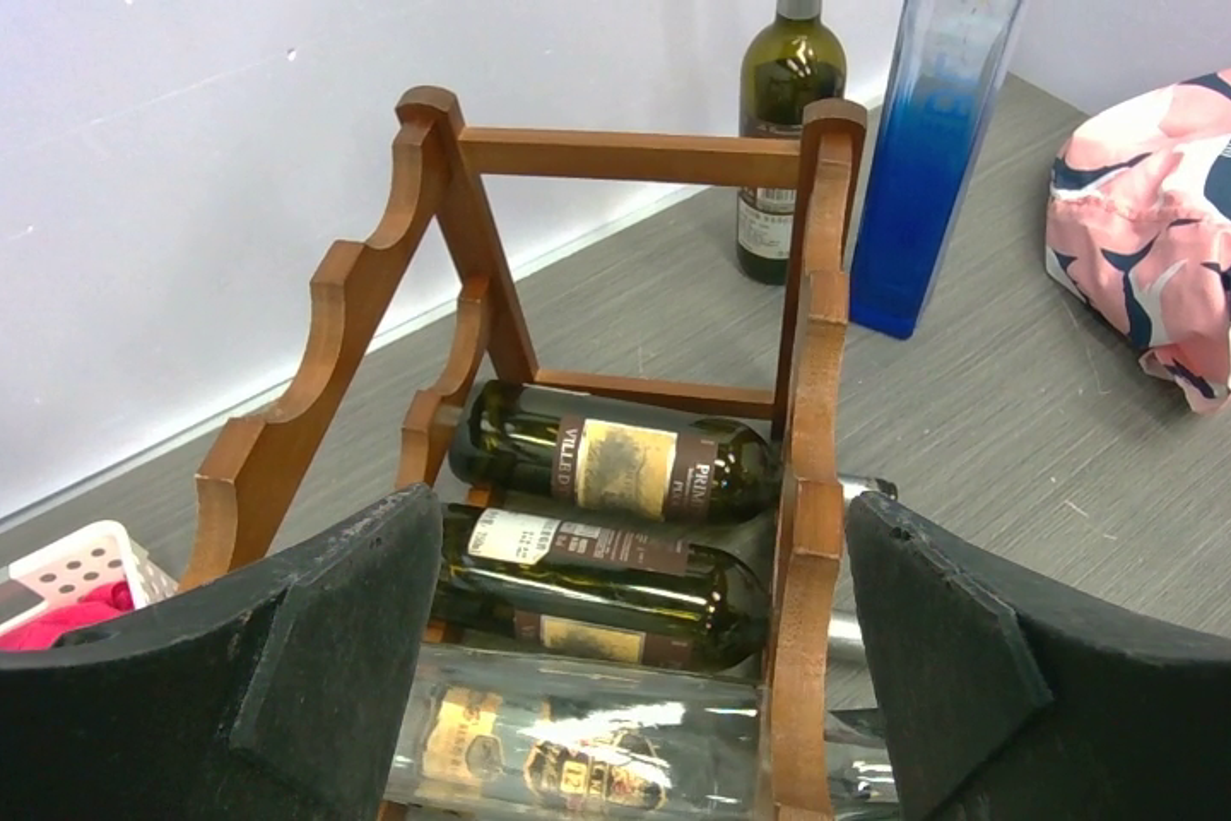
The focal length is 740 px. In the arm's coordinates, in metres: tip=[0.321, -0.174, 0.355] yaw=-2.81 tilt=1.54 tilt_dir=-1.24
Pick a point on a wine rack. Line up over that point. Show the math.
Wine rack: at (448, 153)
Spot straight below the gripper: (694, 819)
Gap right in the image ≈ -0.110 m
Gap up in the image ≈ 0.267 m
Image right, in the arm's axes = (cos(yaw), sin(yaw)) = (cos(-2.81), sin(-2.81)) = (-0.946, -0.326)
Image up, in the arm's axes = (-sin(yaw), cos(yaw)) = (0.326, -0.946)
Move = gap right × image right + gap up × image up = -0.110 × (-0.946, -0.326) + 0.267 × (0.326, -0.946) = (0.191, -0.217) m
Goal = tip + move = (0.321, -0.174) + (0.191, -0.217) = (0.512, -0.391) m
Distance to move = √(0.191² + (-0.217)²) = 0.289 m
Lined up before the move (within 0.02 m)? 0.289 ≥ 0.02, so no
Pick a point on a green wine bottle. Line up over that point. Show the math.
Green wine bottle: at (606, 594)
Spot straight below the gripper: (694, 819)
Gap right in the image ≈ -0.043 m
Gap up in the image ≈ 0.099 m
Image right, in the arm's axes = (cos(yaw), sin(yaw)) = (cos(-2.81), sin(-2.81)) = (-0.946, -0.326)
Image up, in the arm's axes = (-sin(yaw), cos(yaw)) = (0.326, -0.946)
Move = gap right × image right + gap up × image up = -0.043 × (-0.946, -0.326) + 0.099 × (0.326, -0.946) = (0.073, -0.080) m
Goal = tip + move = (0.321, -0.174) + (0.073, -0.080) = (0.394, -0.254) m
Distance to move = √(0.073² + (-0.080)²) = 0.108 m
Lined up before the move (within 0.02 m)? 0.108 ≥ 0.02, so no
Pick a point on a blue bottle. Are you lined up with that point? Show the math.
Blue bottle: at (953, 118)
Spot straight below the gripper: (694, 819)
Gap right in the image ≈ 0.176 m
Gap up in the image ≈ 0.340 m
Image right, in the arm's axes = (cos(yaw), sin(yaw)) = (cos(-2.81), sin(-2.81)) = (-0.946, -0.326)
Image up, in the arm's axes = (-sin(yaw), cos(yaw)) = (0.326, -0.946)
Move = gap right × image right + gap up × image up = 0.176 × (-0.946, -0.326) + 0.340 × (0.326, -0.946) = (-0.056, -0.379) m
Goal = tip + move = (0.321, -0.174) + (-0.056, -0.379) = (0.265, -0.553) m
Distance to move = √((-0.056)² + (-0.379)²) = 0.383 m
Lined up (within 0.02 m)? 0.383 ≥ 0.02, so no
